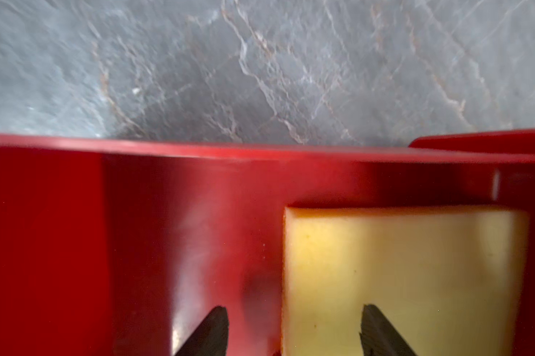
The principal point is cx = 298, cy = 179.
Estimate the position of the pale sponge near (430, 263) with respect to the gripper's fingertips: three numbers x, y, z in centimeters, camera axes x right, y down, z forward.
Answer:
(5.8, -1.7, 0.9)
